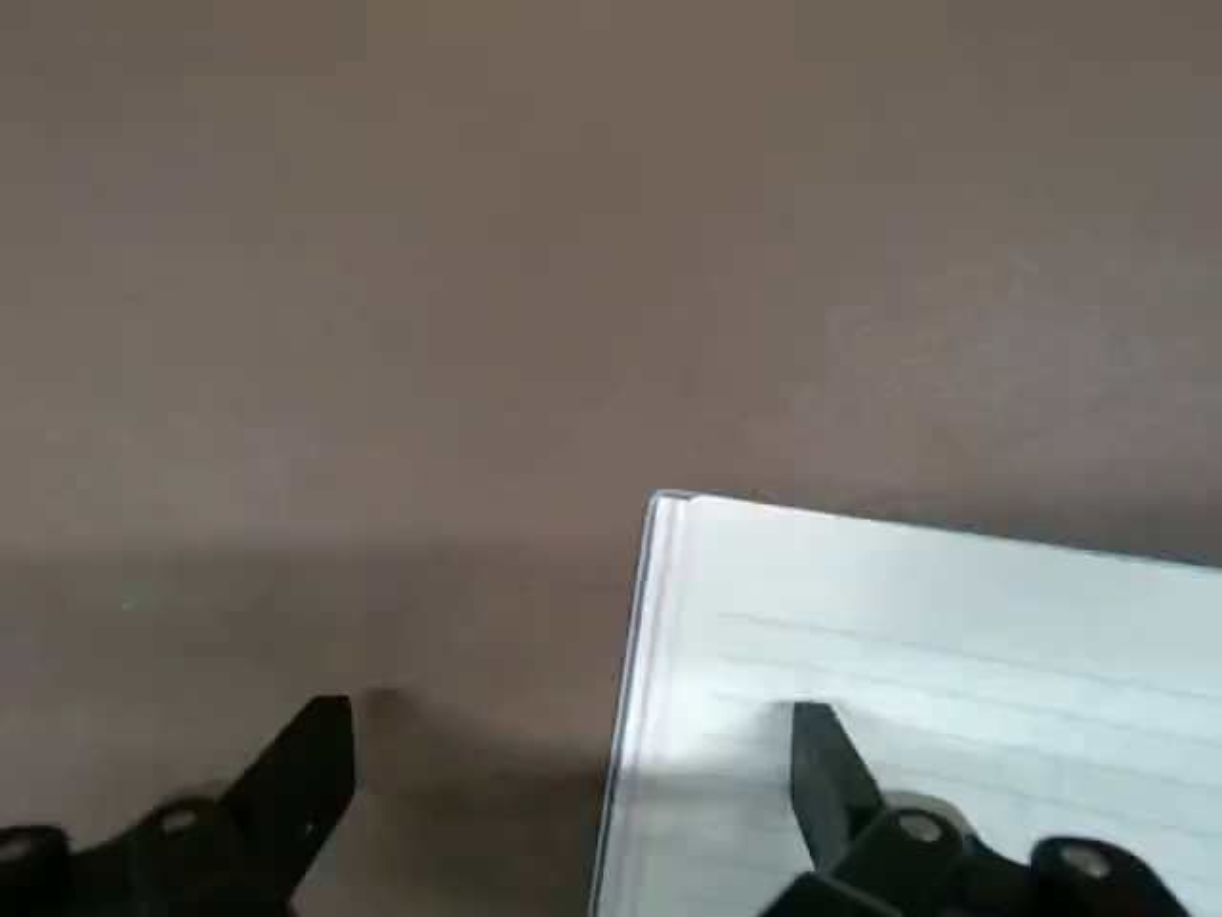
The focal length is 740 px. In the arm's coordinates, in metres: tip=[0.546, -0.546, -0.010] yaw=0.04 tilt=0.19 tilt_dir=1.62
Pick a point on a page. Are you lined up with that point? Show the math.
Page: at (955, 612)
Where the gripper would land: (575, 709)
Gap right in the picture ≈ 0.074 m
Gap up in the picture ≈ 0.022 m
Picture right, in the arm's axes = (cos(yaw), sin(yaw)) = (cos(0.04), sin(0.04)) = (0.999, 0.040)
Picture up, in the arm's axes = (-sin(yaw), cos(yaw)) = (-0.040, 0.999)
Move = gap right × picture right + gap up × picture up = 0.074 × (0.999, 0.040) + 0.022 × (-0.040, 0.999) = (0.073, 0.025) m
New position = tip + move = (0.546, -0.546) + (0.073, 0.025) = (0.619, -0.521) m
Length of the move = √(0.073² + 0.025²) = 0.077 m
Lined up (within 0.02 m)? 0.077 ≥ 0.02, so no
